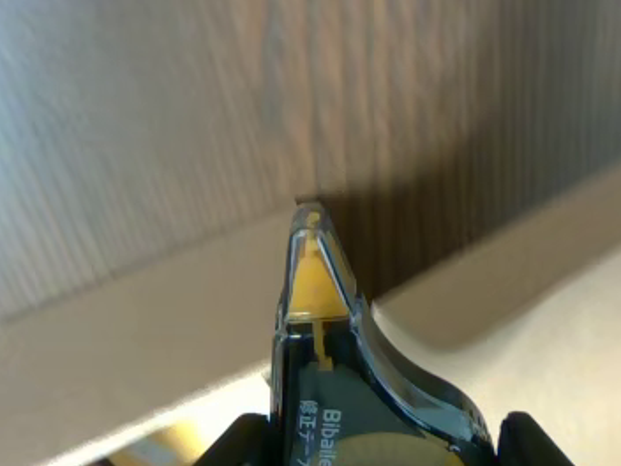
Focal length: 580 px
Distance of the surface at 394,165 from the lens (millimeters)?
260 millimeters
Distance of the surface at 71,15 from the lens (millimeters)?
209 millimeters
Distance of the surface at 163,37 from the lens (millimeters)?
219 millimeters
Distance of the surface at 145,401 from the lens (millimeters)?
173 millimeters
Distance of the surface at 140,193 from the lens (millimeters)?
240 millimeters
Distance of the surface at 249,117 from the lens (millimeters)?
237 millimeters
